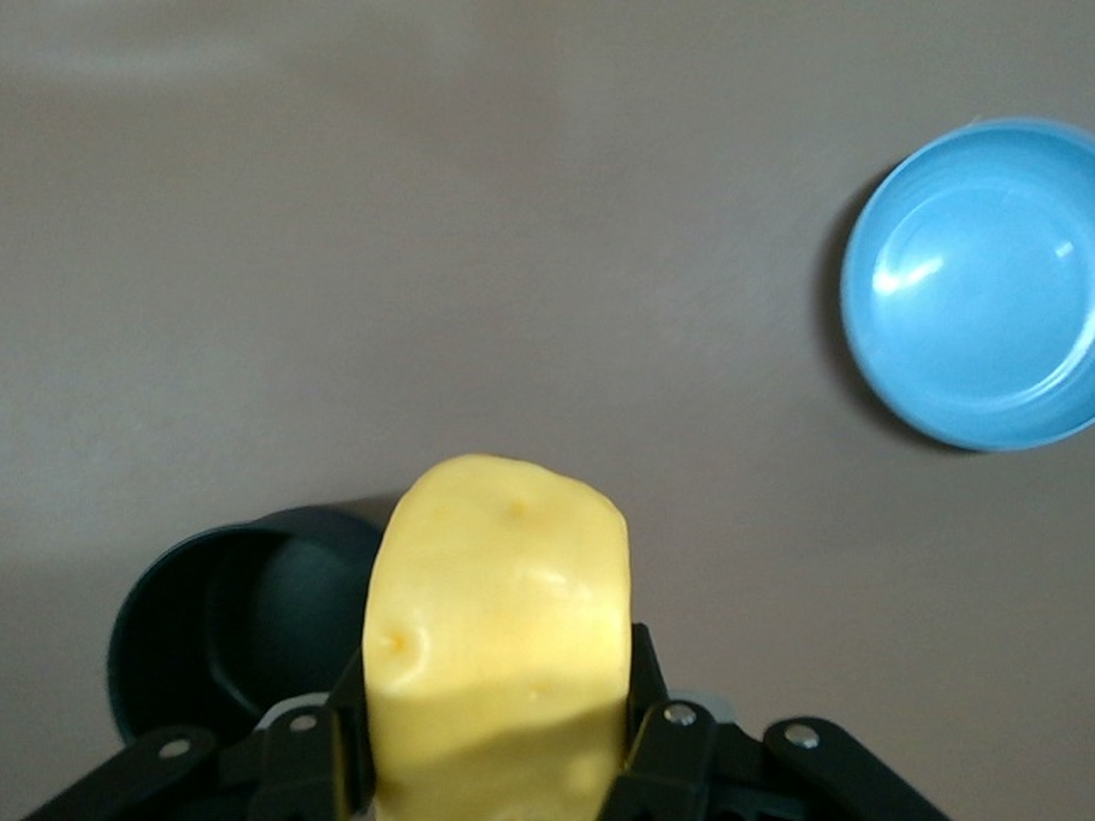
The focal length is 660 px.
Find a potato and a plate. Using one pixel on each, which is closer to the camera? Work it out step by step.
Potato: at (498, 633), depth ≈ 11.9 cm
Plate: at (976, 283), depth ≈ 41.4 cm
Depths: 11.9 < 41.4
Closer: potato
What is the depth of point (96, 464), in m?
0.439
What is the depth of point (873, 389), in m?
0.423
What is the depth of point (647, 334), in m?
0.427
